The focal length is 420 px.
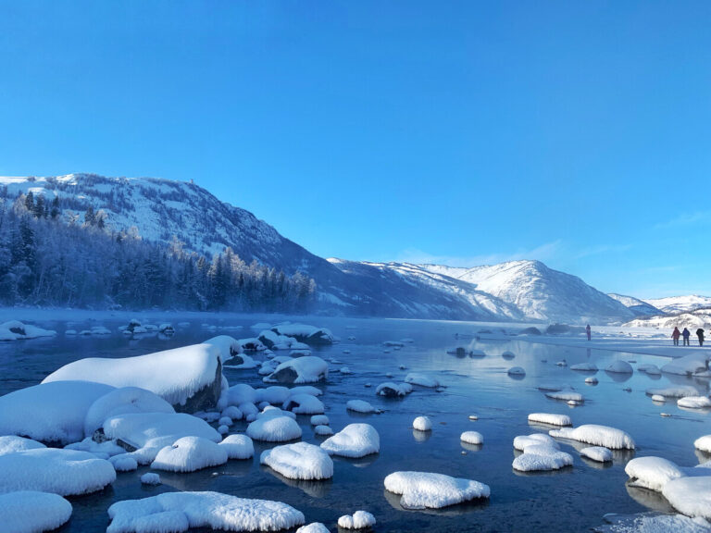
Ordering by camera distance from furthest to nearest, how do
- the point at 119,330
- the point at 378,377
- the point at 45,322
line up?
the point at 45,322, the point at 119,330, the point at 378,377

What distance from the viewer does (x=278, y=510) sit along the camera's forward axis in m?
7.70

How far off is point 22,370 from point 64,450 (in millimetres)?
17592

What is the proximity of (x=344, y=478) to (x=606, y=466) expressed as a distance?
705 centimetres

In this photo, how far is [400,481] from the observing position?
9.32 metres

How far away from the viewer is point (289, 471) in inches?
396

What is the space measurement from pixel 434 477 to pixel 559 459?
4.04 m

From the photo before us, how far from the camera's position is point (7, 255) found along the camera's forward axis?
2980 inches

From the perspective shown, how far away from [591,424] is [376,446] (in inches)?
310

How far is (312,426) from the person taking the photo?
14.9 metres

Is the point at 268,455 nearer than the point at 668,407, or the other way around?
the point at 268,455

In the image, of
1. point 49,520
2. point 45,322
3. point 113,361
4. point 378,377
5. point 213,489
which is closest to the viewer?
point 49,520

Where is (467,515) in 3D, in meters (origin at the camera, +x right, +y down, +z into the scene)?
(2.21, 4.89, 8.23)

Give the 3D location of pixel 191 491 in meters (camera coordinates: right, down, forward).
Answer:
(-3.49, 4.79, 8.92)

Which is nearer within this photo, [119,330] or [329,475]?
[329,475]

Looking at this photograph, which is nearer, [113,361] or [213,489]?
[213,489]

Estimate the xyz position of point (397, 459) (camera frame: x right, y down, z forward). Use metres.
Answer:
(1.16, 5.30, 11.52)

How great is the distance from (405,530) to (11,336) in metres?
47.6

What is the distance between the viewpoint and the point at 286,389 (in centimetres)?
1902

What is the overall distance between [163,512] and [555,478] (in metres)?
8.82

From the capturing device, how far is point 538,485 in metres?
9.86

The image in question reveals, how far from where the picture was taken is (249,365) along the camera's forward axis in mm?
28812

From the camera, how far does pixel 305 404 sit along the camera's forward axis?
16.9 metres
